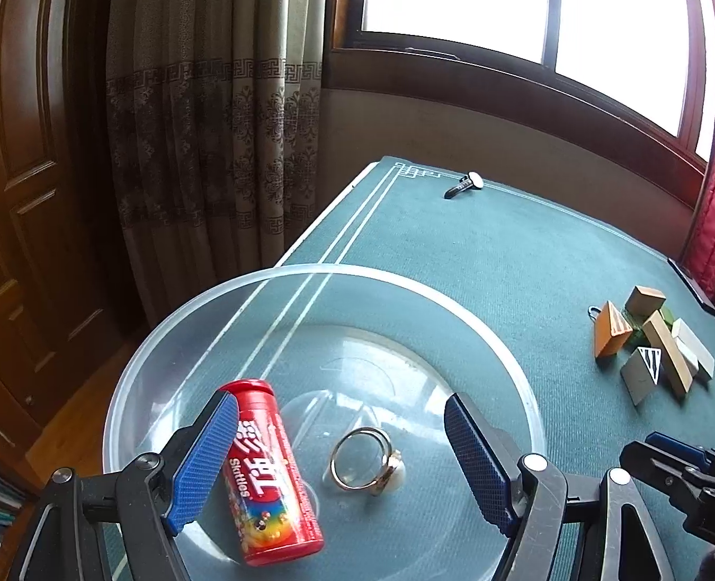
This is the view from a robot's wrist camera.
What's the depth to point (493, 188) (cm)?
Around 52.9 cm.

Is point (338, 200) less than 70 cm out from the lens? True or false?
True.

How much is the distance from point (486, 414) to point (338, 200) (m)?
Around 0.328 m.

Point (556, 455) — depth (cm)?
Around 15.8 cm.

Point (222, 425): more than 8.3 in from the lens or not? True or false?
False.

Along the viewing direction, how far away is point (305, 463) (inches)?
Around 5.8 in.

